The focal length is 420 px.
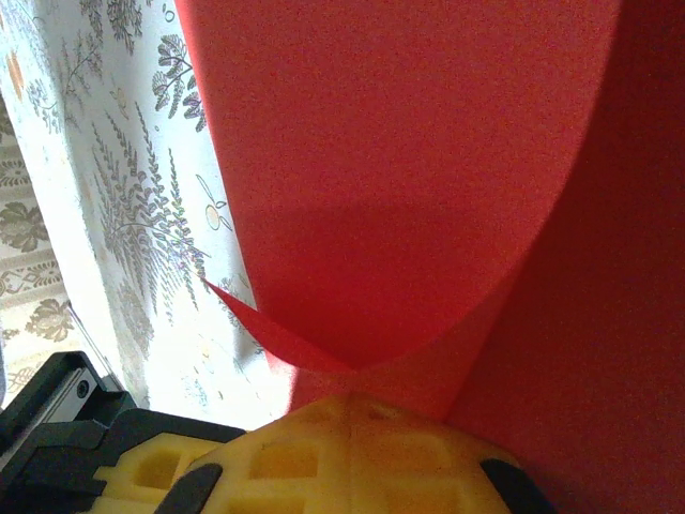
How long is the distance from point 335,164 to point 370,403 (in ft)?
0.155

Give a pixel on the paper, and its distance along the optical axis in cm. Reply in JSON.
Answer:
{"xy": [407, 161], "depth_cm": 6.4}

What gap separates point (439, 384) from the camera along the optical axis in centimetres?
7.1

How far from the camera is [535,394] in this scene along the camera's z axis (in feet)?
0.189

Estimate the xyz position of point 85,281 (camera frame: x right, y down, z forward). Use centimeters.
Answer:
(-24.0, 2.3, 38.2)

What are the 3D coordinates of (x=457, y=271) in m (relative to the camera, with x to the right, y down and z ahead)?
(0.017, 0.002, 0.063)

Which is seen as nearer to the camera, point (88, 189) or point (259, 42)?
point (259, 42)

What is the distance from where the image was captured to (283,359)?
11.0cm

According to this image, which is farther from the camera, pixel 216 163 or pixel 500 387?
pixel 216 163

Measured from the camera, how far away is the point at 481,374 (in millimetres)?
64

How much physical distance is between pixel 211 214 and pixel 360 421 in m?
0.077

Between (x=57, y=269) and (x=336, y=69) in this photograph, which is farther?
(x=57, y=269)

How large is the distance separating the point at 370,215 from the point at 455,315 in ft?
0.072

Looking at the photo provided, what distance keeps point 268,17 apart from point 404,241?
0.161 feet

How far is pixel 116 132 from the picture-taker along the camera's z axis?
6.86 inches

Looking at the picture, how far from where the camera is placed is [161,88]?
126mm

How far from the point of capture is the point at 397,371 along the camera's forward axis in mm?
78

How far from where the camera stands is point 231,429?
12.4 cm
